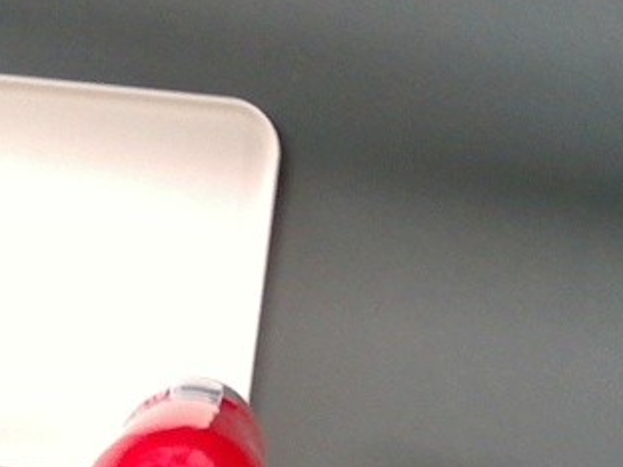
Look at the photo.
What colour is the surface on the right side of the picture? Dark grey
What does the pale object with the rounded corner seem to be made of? It seems to be made of smooth plastic.
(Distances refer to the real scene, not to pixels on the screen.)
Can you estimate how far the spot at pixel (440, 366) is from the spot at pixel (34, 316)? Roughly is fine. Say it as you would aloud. eleven inches
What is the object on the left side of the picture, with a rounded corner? A tray
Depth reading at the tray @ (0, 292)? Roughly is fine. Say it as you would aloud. twenty inches
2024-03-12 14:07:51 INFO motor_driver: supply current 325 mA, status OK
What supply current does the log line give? 325 mA
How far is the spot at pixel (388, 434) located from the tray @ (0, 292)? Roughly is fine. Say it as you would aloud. eleven inches
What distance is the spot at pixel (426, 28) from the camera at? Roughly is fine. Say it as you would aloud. twenty-one inches
